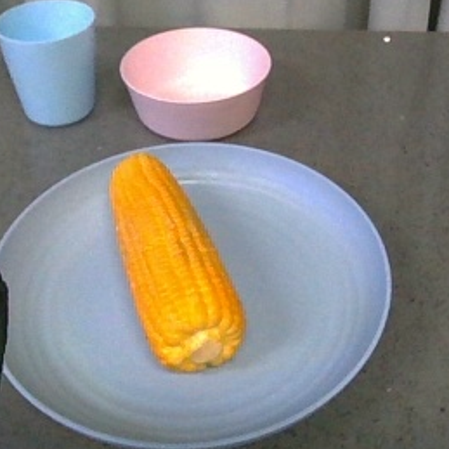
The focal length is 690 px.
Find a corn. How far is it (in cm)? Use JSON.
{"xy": [184, 293], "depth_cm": 34.6}
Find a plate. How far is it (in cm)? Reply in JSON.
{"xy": [304, 252], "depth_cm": 42.8}
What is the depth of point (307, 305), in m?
0.393
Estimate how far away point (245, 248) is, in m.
0.433
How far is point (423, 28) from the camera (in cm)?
70.2
